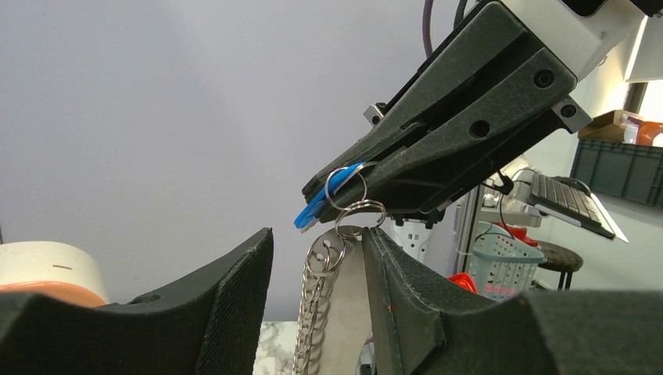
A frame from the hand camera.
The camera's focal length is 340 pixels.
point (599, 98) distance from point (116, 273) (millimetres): 2901
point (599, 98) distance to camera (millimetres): 2301
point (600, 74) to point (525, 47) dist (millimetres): 2816
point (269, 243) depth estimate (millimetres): 133
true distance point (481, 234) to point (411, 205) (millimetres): 811
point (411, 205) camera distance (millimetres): 183
